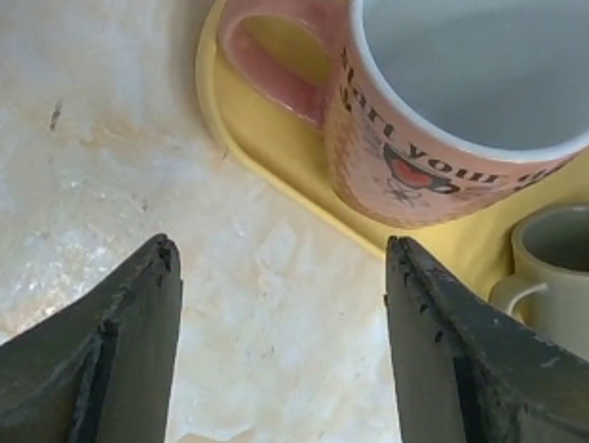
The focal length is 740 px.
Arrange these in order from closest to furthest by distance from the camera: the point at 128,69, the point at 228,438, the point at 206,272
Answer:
1. the point at 128,69
2. the point at 206,272
3. the point at 228,438

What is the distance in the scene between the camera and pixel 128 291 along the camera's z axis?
0.111 m

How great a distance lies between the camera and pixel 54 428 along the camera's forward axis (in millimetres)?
71

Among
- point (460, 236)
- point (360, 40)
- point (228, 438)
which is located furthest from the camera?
point (460, 236)

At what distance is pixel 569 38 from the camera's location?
19.1 cm

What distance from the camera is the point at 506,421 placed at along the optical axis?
70 millimetres

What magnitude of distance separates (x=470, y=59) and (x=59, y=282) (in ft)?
0.453

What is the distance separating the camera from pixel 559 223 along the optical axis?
327 mm

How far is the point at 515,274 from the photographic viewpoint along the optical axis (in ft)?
1.016

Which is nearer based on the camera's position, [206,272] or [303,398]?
[206,272]

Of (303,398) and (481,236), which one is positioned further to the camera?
(481,236)

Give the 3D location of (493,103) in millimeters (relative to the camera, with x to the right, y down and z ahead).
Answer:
(60, -36, 224)

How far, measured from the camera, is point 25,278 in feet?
0.673

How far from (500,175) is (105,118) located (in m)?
0.109

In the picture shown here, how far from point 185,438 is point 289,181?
3.61 inches

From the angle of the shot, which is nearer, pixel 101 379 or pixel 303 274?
pixel 101 379

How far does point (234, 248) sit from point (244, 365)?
0.043 m

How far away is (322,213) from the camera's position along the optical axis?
0.820ft

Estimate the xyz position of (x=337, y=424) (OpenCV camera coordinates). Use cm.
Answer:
(1.6, 7.7, 29.2)

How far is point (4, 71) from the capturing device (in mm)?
188

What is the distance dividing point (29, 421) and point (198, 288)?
6.87 inches

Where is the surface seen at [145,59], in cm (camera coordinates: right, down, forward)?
(-4.3, -4.7, 21.0)

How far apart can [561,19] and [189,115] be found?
0.109 metres
